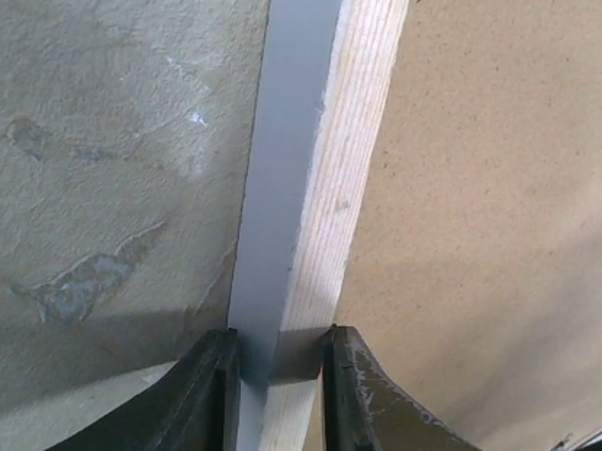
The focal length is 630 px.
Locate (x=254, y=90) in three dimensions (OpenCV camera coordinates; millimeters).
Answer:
(-9, -26, 122)

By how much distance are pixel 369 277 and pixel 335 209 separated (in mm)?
46

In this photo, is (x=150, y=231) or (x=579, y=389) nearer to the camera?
(x=150, y=231)

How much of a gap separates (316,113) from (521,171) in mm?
97

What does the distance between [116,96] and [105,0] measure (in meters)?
0.016

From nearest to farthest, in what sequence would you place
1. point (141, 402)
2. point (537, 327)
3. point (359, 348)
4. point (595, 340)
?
point (141, 402) → point (359, 348) → point (537, 327) → point (595, 340)

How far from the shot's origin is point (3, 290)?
113 mm

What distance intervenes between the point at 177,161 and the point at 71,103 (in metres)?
0.024

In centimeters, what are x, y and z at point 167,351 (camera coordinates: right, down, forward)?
(-3.1, 2.9, 14.4)

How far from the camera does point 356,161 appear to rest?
4.83 inches

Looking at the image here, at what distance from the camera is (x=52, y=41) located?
0.318ft

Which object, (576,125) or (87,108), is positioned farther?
(576,125)

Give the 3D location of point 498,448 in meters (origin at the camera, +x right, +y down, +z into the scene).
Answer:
(0.095, 0.107, 0.294)

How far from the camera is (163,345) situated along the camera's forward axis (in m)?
0.143

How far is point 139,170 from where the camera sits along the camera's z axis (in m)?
0.117

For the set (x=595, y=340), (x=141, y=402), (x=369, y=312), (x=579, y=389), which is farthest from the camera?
(x=579, y=389)

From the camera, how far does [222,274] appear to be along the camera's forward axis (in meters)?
0.142

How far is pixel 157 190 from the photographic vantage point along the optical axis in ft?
0.398

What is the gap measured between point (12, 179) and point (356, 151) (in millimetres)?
61

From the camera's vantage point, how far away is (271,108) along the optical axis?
120 mm

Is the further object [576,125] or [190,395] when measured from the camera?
[576,125]

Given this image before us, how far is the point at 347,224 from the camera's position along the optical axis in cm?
13.0

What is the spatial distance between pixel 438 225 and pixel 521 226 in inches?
1.71
